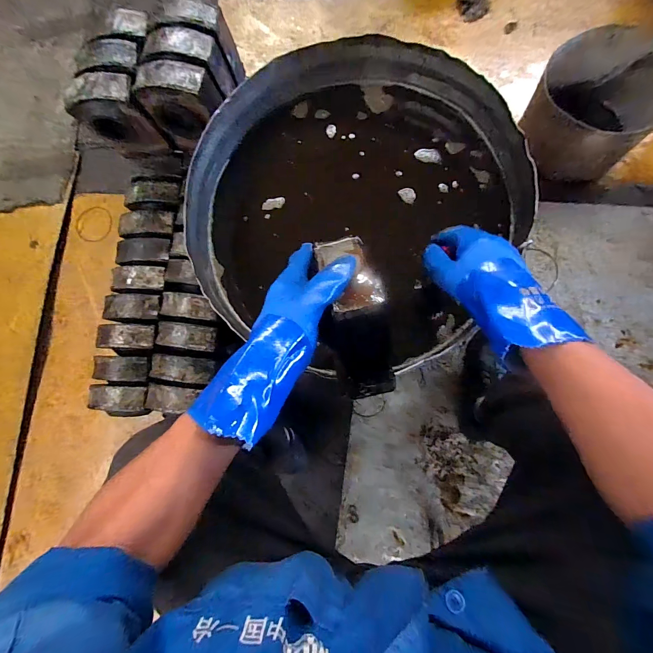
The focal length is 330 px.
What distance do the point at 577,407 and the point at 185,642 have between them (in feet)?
1.212

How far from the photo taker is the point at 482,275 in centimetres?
36.0

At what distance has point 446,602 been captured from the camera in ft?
1.151

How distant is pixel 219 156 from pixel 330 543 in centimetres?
90.8

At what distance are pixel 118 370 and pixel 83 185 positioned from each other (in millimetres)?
724

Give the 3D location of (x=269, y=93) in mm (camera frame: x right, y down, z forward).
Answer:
(-109, -444, 624)

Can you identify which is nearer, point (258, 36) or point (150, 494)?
point (150, 494)

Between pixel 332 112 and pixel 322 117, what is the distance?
21 millimetres

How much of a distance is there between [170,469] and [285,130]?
0.635 meters

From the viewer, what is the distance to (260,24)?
1.077 m

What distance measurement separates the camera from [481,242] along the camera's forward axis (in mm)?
389

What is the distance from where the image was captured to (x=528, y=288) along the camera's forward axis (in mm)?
340

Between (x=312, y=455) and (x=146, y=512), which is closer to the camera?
(x=146, y=512)

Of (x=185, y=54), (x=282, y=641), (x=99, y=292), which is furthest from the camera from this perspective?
(x=99, y=292)

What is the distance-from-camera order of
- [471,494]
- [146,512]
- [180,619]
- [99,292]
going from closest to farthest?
[180,619] < [146,512] < [471,494] < [99,292]

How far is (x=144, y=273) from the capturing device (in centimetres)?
84.0

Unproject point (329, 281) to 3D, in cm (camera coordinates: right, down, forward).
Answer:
(0.3, -4.6, 33.2)

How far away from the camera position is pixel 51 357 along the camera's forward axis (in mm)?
1041

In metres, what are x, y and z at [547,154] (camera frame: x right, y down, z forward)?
(0.543, -0.421, 0.802)

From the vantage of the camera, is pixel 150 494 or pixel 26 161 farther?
pixel 26 161

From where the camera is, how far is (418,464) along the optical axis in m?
0.829

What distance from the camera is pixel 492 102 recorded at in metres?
0.521

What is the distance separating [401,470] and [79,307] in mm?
1113
